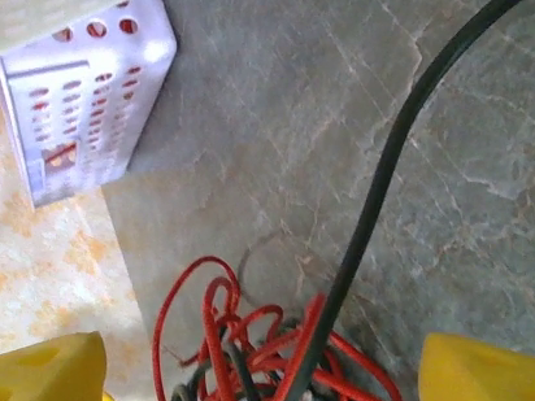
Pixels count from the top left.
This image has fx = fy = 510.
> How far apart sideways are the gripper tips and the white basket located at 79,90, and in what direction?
left: 8.8 cm
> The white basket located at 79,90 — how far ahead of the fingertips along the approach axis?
16.6 cm
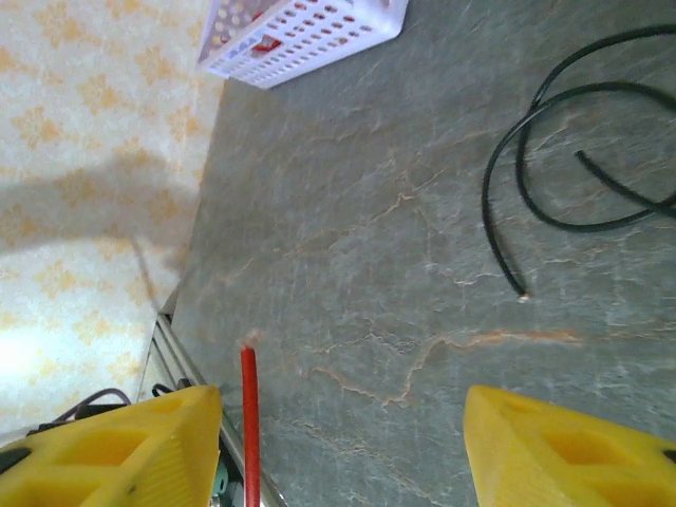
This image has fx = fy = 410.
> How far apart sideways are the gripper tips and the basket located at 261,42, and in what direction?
left: 6.6 cm
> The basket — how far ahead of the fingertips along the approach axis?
30.5 cm
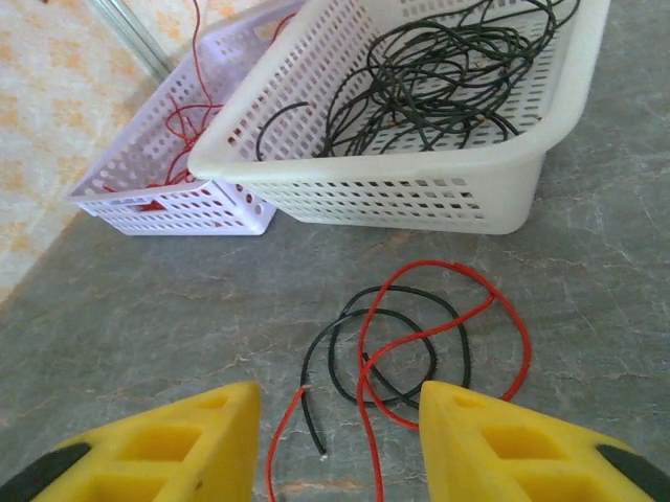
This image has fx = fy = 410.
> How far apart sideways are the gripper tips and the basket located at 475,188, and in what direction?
right: 7.0 cm
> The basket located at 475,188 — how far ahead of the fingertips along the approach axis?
13.6 cm
